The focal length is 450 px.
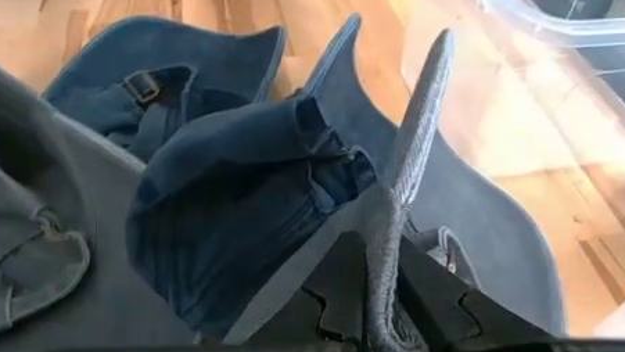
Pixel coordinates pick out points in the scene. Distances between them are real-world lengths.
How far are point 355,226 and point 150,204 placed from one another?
0.413 ft

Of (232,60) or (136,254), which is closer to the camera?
(136,254)

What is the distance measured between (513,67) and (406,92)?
6.05 inches

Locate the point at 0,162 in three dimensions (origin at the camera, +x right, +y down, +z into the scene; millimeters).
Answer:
(-191, -8, 282)

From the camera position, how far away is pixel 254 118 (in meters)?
0.189

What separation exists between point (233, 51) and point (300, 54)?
0.069 meters

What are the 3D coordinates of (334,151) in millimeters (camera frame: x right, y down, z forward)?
(14, -15, 268)

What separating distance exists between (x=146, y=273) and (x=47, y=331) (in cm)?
7.4

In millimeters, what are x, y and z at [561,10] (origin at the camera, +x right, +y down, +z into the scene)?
(246, -164, 427)

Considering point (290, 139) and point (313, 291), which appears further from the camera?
point (290, 139)

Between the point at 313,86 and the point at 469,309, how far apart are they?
0.554ft

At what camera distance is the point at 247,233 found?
23.2 cm

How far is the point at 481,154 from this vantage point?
12.78 inches

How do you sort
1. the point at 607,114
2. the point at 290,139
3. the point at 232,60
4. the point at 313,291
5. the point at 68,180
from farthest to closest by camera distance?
1. the point at 232,60
2. the point at 607,114
3. the point at 68,180
4. the point at 290,139
5. the point at 313,291

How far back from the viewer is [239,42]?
39.1cm

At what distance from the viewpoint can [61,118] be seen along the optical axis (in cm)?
25.2

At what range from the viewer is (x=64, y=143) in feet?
0.842

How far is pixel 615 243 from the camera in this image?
0.316m

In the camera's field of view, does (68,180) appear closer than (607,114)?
Yes

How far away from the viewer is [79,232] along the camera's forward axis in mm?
254

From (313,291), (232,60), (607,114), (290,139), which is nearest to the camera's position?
(313,291)

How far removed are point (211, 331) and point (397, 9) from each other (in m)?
0.401

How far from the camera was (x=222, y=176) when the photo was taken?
0.210 meters
